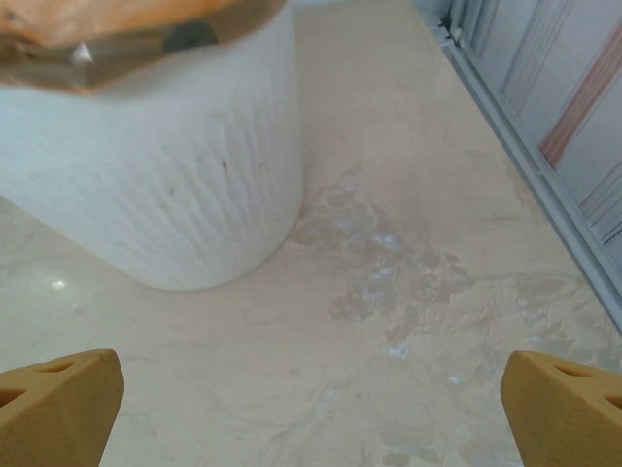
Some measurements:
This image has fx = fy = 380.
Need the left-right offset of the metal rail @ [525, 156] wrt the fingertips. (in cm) right 23.8
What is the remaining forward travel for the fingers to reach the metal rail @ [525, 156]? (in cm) 35.3
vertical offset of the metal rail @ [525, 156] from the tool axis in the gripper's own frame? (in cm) down 4.4
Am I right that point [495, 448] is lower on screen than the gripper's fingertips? yes
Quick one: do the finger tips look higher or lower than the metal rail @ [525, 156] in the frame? lower
